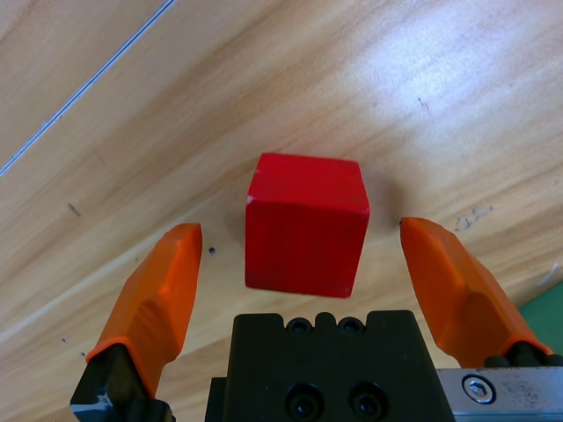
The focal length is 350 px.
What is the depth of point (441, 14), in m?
0.113
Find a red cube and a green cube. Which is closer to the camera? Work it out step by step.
Red cube: pixel (306, 225), depth ≈ 11.4 cm
Green cube: pixel (547, 309), depth ≈ 16.4 cm
Comparison: 11.4 < 16.4
Closer to the camera: red cube
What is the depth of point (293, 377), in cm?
6.9
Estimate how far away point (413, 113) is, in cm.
13.1
